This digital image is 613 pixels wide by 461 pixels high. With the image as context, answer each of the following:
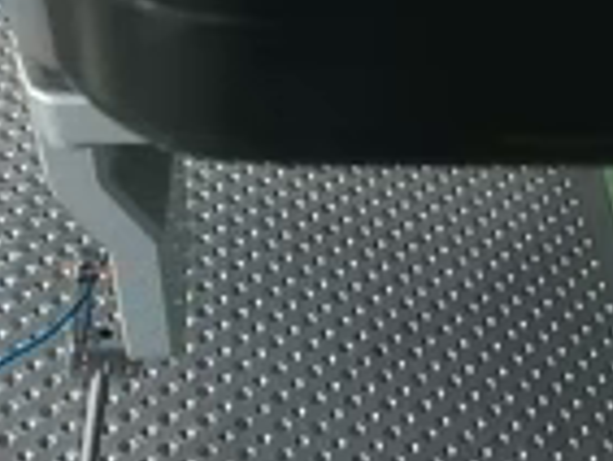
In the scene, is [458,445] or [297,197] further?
[297,197]

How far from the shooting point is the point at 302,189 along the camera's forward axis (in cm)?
83.8

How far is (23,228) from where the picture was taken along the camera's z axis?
76.3cm

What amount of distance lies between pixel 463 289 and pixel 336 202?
0.329ft

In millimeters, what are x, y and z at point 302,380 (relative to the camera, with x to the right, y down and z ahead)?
(-2, 82, 715)

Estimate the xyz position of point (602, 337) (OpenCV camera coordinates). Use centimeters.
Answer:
(17.7, 6.4, 78.7)

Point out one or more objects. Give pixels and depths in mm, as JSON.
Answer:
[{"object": "post", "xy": [89, 445], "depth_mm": 591}]

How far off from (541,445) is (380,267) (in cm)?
15.2

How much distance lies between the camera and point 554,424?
0.726 m

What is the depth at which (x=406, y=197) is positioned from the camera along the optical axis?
2.787 feet

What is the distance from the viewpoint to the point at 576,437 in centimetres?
72.1

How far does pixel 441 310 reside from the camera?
775 millimetres

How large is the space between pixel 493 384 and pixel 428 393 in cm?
4.0

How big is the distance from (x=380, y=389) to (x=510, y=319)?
0.353 ft

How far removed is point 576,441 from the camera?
71.8 centimetres

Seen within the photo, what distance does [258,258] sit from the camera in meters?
0.781
